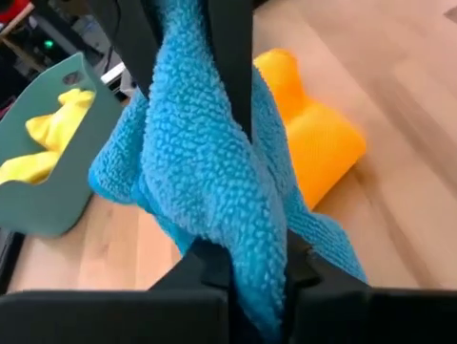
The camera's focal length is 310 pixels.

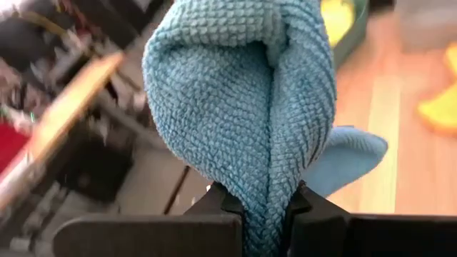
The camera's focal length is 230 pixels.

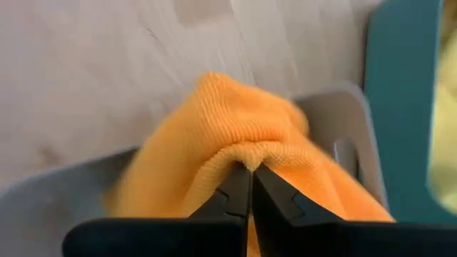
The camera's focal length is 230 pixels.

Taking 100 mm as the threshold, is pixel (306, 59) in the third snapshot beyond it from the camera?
yes

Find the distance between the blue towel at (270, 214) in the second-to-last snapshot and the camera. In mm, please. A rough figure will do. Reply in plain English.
Roughly 70 mm from the viewpoint.

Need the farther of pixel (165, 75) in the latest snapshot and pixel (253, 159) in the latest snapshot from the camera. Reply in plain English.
I'd go with pixel (165, 75) in the latest snapshot.

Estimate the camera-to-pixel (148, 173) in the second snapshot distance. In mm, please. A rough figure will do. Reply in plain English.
Pixel (148, 173) in the second snapshot sits about 2119 mm away.

